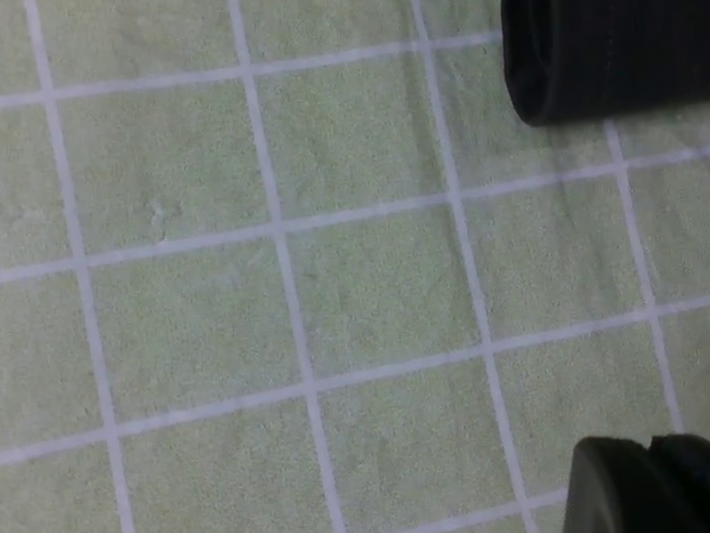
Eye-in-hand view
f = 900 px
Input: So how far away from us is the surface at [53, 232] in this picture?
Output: 20.5cm
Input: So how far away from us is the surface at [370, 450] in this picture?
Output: 22.1cm
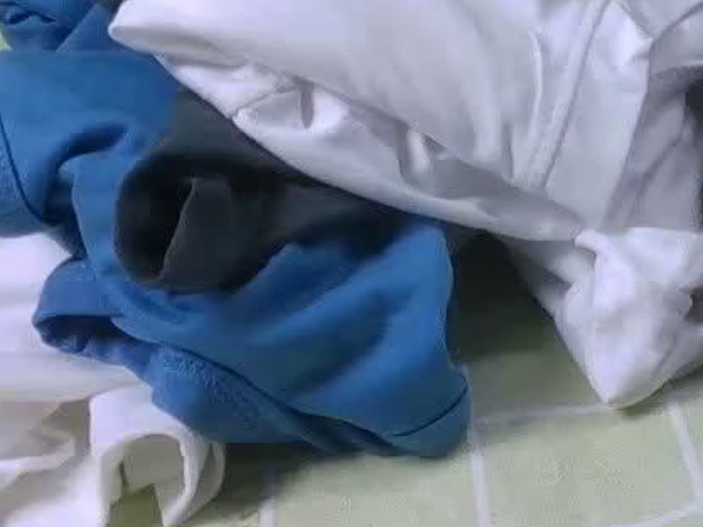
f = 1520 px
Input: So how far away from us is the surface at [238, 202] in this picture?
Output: 33.6cm
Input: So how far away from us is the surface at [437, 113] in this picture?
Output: 34.8cm
